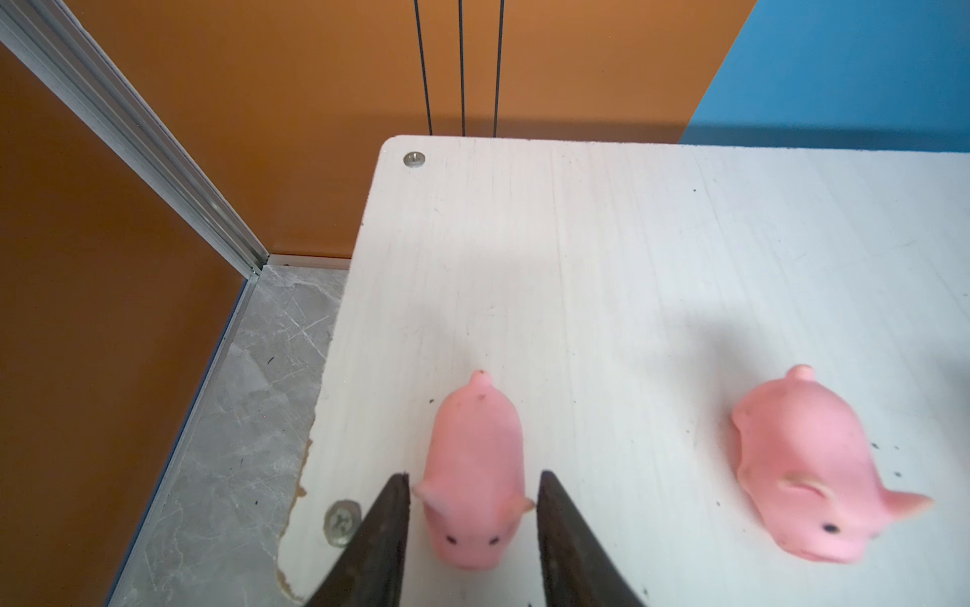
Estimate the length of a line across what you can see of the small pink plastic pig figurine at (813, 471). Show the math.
Real size ≈ 3.7 cm
Opposite edges: (762, 517), (862, 429)
Size in pixels = √((862 − 762)² + (517 − 429)²) = 133 px
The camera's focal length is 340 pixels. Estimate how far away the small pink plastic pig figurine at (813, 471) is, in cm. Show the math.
Distance = focal length × real size / size in pixels = 340 × 3.7 / 133 = 9.5 cm
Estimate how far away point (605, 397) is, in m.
0.127
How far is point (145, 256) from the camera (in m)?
0.427
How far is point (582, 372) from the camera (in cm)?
13.2
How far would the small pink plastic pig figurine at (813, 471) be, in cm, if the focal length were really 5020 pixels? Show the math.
Distance = focal length × real size / size in pixels = 5020 × 3.7 / 133 = 139.7 cm
